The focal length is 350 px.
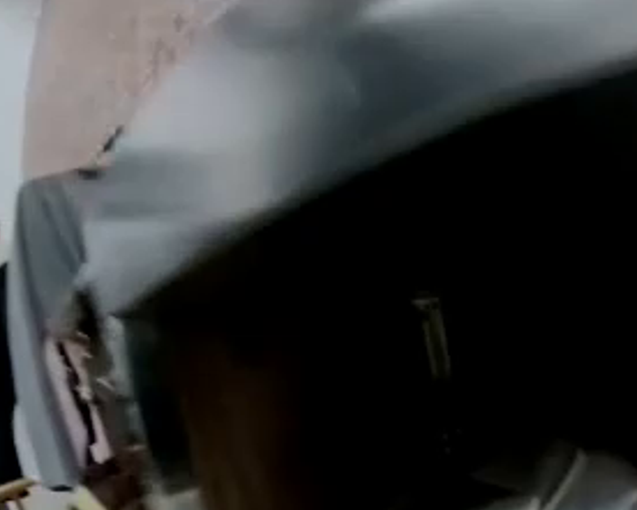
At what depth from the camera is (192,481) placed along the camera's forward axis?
0.526 ft

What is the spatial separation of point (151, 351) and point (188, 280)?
6.8cm

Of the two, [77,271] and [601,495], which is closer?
[601,495]

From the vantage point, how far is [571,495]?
0.19 m

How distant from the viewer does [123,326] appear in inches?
6.76

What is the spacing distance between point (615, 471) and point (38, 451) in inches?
28.36

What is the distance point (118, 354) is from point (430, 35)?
0.19 metres

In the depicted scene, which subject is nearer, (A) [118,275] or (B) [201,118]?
(B) [201,118]

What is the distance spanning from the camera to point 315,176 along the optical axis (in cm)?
8.4

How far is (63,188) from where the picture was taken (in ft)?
1.99

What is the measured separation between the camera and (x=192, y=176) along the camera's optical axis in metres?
0.12

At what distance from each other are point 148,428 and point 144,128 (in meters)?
0.14

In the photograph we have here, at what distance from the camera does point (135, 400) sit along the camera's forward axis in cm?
16.2

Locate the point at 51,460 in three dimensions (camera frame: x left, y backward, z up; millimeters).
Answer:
(397, -380, -267)

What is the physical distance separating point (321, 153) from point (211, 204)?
45 mm

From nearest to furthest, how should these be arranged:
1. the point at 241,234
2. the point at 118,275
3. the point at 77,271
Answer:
the point at 241,234 → the point at 118,275 → the point at 77,271

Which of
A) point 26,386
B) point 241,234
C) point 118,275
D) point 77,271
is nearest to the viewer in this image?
point 241,234

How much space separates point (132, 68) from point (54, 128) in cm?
109.0

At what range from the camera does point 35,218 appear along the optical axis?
1.764 ft

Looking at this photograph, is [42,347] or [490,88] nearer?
[490,88]

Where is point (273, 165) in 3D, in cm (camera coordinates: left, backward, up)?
(1.1, -9.2, 2.3)

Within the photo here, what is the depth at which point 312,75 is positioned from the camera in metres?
0.09

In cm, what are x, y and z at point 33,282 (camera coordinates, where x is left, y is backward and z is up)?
(45.6, -48.6, -1.8)
